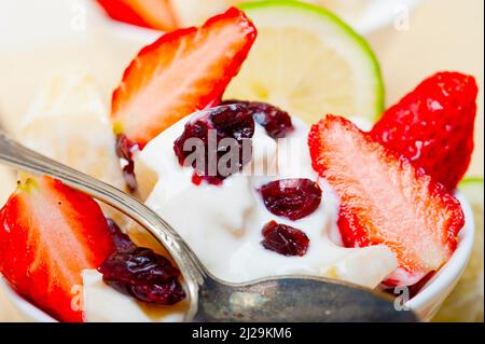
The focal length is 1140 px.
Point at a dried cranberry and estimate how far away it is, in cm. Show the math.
Location: (143, 276)
Edge pixels: (102, 262), (184, 291)
Size in the image = sqrt((184 - 102)^2 + (291 - 262)^2) = 87 px
Physical size ≈ 1.5 cm
Depth = focal length * physical size / size in the image = 1140 * 1.5 / 87 = 19.7 cm
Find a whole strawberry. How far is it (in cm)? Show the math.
Location: (434, 126)
Edge pixels: (421, 167), (452, 72)
Size in the image = sqrt((452 - 421)^2 + (167 - 72)^2) = 100 px
Physical size ≈ 2.0 cm
Depth = focal length * physical size / size in the image = 1140 * 2.0 / 100 = 22.8 cm
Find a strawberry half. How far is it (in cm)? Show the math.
Location: (386, 200)
Edge pixels: (315, 126), (444, 262)
Size in the image = sqrt((444 - 315)^2 + (262 - 126)^2) = 187 px
Physical size ≈ 3.6 cm
Depth = focal length * physical size / size in the image = 1140 * 3.6 / 187 = 21.9 cm
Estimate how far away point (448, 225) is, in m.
0.219
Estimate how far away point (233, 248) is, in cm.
20.7
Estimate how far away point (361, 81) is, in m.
0.289
